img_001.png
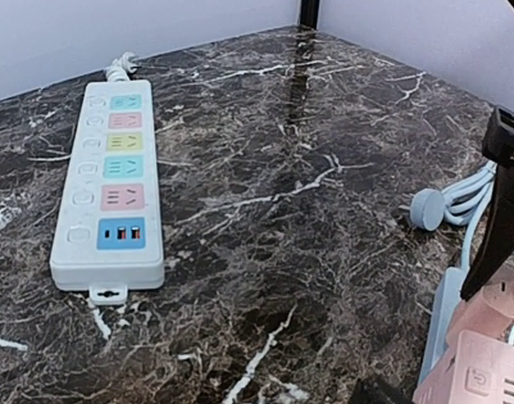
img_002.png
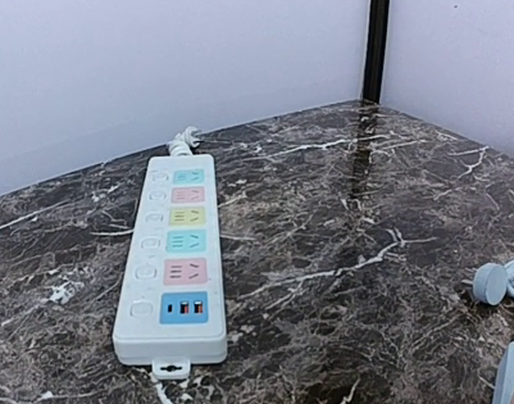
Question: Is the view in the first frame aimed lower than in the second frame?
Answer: yes

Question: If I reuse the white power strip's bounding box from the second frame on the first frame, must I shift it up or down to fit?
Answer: up

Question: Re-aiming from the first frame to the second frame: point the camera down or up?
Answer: up

